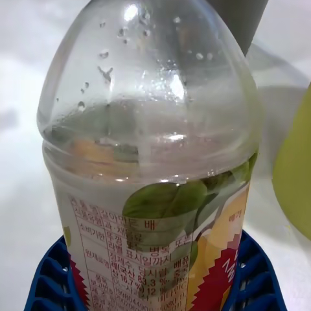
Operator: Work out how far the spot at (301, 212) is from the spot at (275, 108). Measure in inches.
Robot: approximately 6.4 inches
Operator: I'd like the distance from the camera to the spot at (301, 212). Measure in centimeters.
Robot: approximately 26.1 centimeters
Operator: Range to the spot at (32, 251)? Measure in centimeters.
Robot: approximately 28.8 centimeters
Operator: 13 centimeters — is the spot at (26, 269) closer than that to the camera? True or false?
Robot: false
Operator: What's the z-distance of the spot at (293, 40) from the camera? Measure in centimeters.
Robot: approximately 42.1 centimeters
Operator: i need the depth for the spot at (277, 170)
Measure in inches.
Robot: approximately 11.8 inches
